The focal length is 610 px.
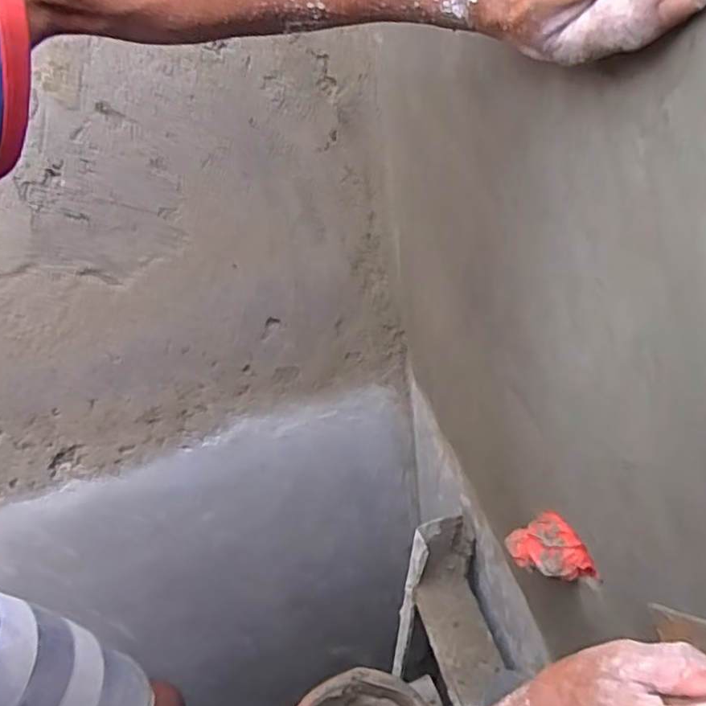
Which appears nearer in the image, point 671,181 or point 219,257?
point 671,181

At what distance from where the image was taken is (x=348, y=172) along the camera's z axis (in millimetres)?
682

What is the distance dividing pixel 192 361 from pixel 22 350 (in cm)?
20.0

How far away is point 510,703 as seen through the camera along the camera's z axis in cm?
33.9

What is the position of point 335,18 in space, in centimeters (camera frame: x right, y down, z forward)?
(-0.9, -17.5, 31.9)

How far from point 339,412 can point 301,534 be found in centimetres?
34.5

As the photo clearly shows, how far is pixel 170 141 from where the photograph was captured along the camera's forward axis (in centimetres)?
60.6

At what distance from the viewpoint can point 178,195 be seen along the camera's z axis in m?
0.65

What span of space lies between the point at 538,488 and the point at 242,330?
17.12 inches

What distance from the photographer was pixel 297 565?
4.164ft

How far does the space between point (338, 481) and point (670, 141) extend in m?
0.92

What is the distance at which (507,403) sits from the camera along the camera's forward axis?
532 mm

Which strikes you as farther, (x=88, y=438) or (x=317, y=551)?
(x=317, y=551)

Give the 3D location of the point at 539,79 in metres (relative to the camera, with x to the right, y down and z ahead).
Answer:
(0.103, -0.151, 0.337)

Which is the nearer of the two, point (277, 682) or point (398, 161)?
point (398, 161)

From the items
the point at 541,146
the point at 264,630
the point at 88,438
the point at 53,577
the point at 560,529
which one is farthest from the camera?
the point at 264,630

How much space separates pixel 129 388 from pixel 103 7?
0.56 metres

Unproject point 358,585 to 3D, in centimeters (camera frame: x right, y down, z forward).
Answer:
(1.2, 54.2, 141.4)

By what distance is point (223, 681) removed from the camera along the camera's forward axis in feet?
5.19

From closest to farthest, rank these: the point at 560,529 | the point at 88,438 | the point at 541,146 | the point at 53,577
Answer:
the point at 541,146, the point at 560,529, the point at 88,438, the point at 53,577

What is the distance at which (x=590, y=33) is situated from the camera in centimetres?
23.4

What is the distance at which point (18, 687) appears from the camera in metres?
0.58

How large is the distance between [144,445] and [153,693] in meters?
0.32
